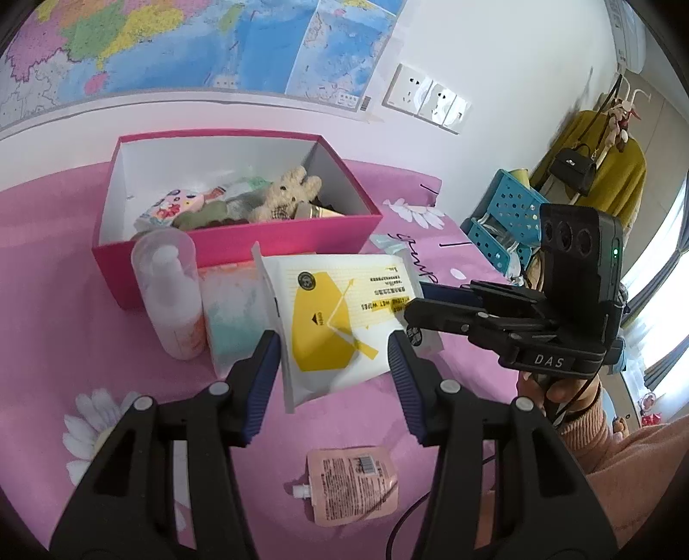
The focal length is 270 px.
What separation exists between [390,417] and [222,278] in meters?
0.201

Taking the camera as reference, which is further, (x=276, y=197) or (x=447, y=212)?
(x=447, y=212)

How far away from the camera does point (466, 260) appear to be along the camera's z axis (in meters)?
0.463

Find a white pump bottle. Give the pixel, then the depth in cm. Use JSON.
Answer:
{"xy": [172, 293], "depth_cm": 14.5}

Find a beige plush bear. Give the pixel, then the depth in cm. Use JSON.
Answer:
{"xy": [283, 194], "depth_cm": 27.1}

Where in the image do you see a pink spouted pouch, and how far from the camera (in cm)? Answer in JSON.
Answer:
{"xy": [353, 482], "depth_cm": 16.0}

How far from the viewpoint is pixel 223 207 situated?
0.784 ft

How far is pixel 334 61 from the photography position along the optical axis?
0.298m

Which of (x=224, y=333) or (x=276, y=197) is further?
(x=276, y=197)

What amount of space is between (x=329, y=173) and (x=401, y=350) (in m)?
0.304

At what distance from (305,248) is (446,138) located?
479 mm

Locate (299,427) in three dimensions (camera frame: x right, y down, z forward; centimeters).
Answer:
(-2.9, 13.2, 19.4)

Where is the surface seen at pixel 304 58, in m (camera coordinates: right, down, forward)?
(-0.040, -0.294, 0.278)

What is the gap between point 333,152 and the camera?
33.3 cm

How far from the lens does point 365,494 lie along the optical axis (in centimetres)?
15.2

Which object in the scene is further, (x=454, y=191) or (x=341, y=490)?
(x=454, y=191)

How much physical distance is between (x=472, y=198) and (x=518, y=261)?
0.342 metres

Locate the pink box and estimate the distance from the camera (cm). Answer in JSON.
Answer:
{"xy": [241, 234], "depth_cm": 20.2}

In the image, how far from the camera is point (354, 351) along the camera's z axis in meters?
0.127

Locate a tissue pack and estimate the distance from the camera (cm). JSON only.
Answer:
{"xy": [232, 310], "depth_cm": 18.6}

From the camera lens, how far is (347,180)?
12.59 inches

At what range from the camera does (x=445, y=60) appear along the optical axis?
1.136 feet
